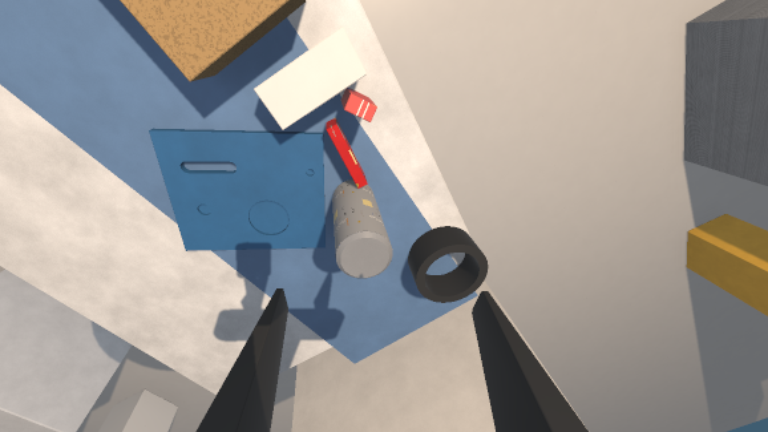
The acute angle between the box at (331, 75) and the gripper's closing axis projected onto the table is 31°.
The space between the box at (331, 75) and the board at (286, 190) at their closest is 1.2 centimeters.
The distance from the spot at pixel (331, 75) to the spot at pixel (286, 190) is 14.5 centimeters.
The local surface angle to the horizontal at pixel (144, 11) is 0°.
